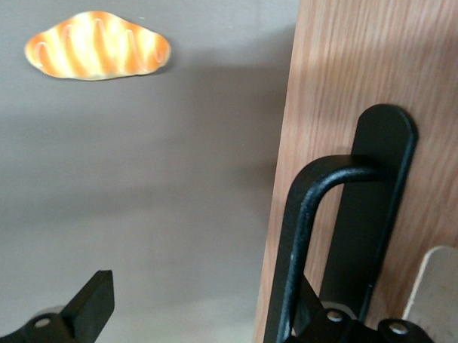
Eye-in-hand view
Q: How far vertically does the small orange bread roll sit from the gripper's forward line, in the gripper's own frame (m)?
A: 0.146 up
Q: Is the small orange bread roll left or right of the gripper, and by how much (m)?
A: 0.105 to the left
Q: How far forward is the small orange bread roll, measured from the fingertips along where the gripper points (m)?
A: 0.139
